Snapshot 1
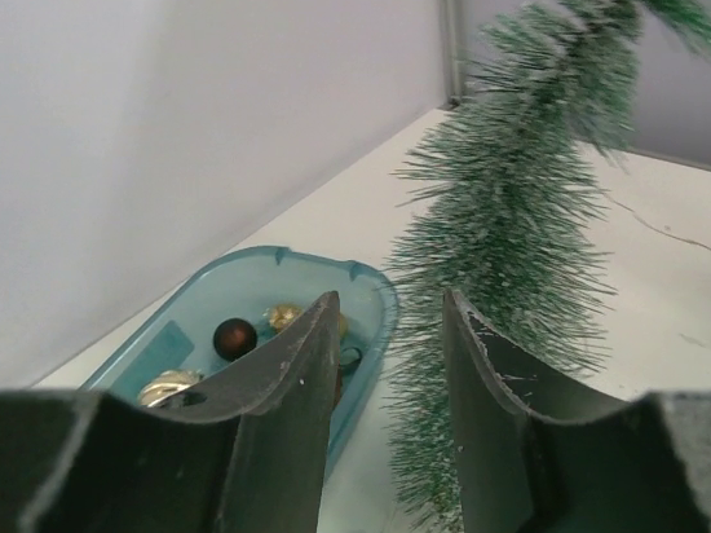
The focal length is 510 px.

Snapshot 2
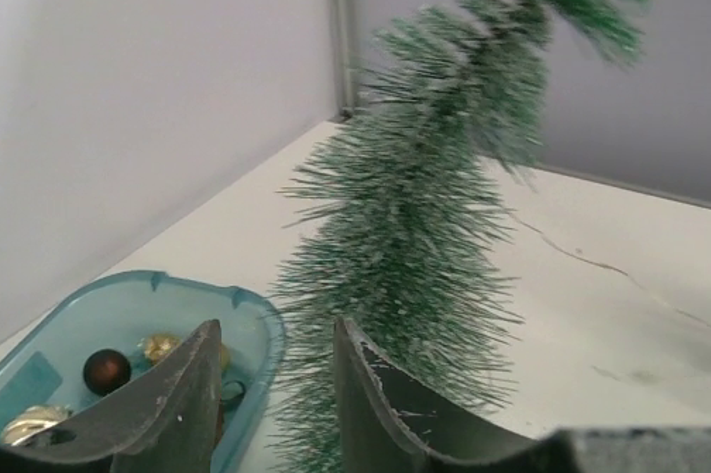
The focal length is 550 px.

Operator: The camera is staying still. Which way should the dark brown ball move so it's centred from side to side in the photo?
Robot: Right
